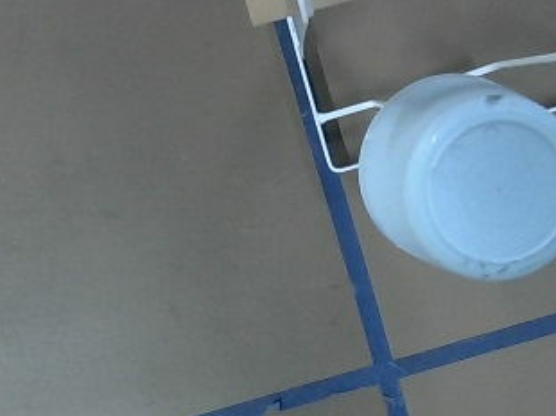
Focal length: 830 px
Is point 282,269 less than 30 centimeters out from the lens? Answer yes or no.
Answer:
no
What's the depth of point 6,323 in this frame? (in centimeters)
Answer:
about 42.6 centimeters
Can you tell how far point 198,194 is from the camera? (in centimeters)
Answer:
about 41.4 centimeters
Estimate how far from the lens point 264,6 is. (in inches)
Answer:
about 9.1 inches
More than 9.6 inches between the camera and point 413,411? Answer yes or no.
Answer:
yes
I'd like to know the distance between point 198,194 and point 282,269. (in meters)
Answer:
about 0.056 meters
